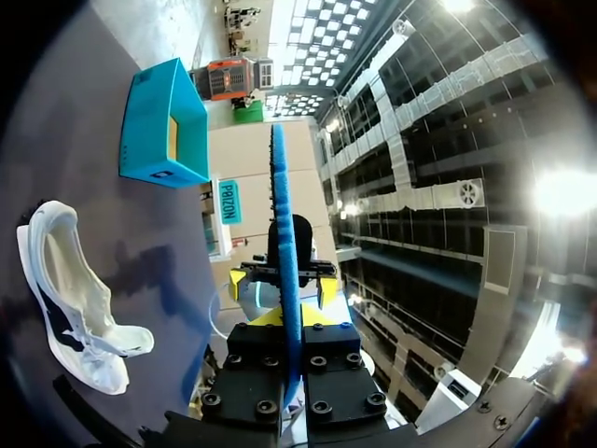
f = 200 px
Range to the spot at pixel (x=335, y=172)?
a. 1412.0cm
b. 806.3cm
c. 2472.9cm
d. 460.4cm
b.
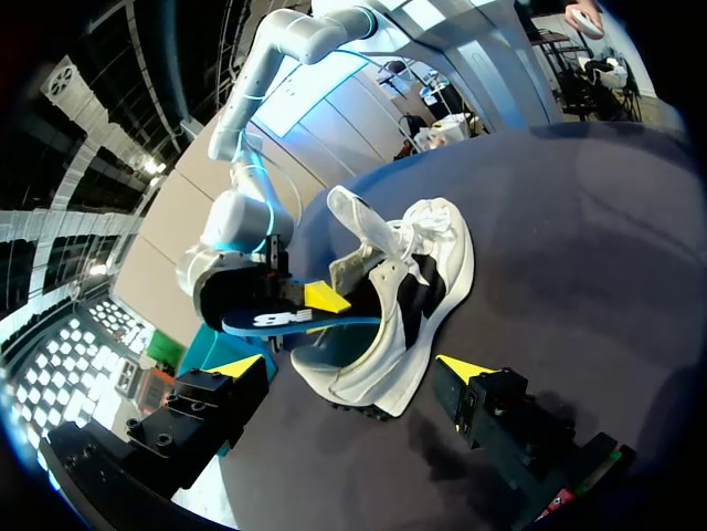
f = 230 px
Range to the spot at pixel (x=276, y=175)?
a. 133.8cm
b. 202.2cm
b.
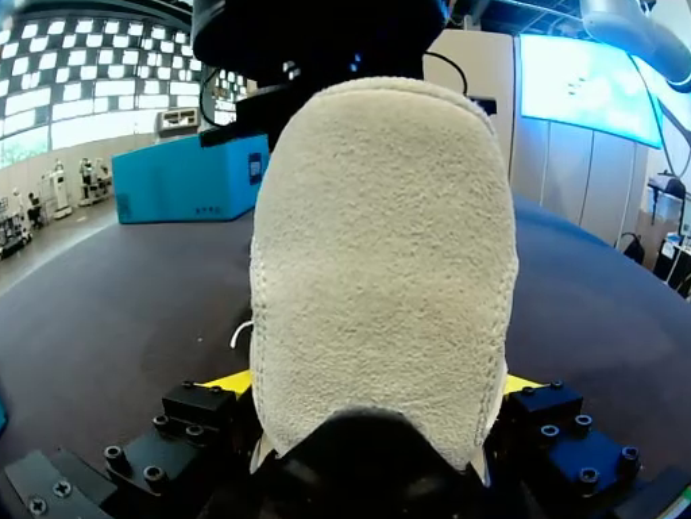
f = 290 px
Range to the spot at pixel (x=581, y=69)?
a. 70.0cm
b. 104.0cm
b.
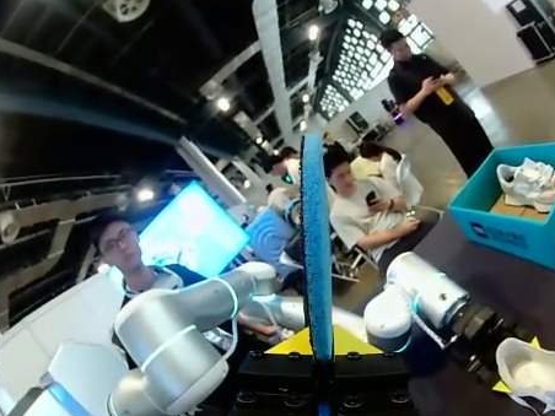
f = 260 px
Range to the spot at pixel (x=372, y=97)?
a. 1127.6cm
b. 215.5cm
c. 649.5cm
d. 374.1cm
c.
